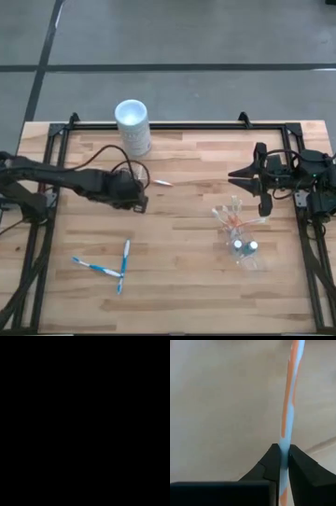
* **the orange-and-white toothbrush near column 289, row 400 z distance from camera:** 15.4 cm
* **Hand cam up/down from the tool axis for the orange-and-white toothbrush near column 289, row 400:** up
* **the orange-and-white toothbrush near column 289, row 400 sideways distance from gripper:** right: 1.0 cm
